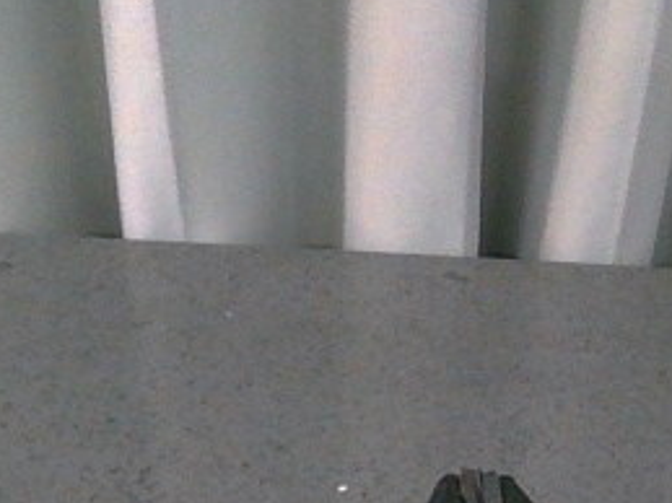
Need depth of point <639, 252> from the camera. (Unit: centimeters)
About 67.3cm
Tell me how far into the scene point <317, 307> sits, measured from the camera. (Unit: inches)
About 24.2in
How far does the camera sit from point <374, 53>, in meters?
About 0.609m
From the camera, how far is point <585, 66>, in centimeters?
About 60.6cm
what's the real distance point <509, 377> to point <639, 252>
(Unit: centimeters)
About 17.2cm
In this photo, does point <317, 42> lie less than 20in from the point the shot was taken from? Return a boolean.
False
